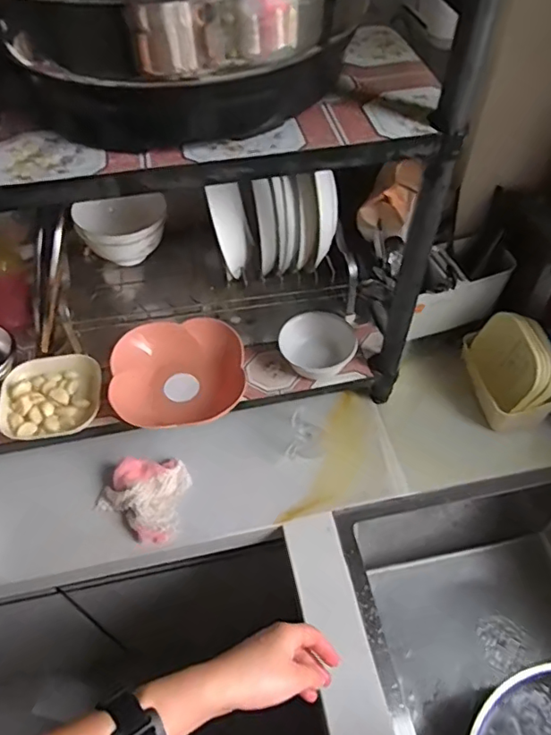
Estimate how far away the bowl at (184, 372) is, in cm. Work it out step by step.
Edges: (109, 371), (244, 371)
True size ≈ 19.0 cm
Size in pixels = 244 - 109 = 135 px
Focal length ≈ 550 px
Distance = focal length · true size / size in pixels = 550 · 19.0 / 135 = 77.4 cm
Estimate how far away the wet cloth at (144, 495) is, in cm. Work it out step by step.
Edges: (96, 501), (180, 500)
True size ≈ 11.8 cm
Size in pixels = √((180 - 96)² + (501 - 500)²) = 84 px
Distance = focal length · true size / size in pixels = 550 · 11.8 / 84 = 77.3 cm
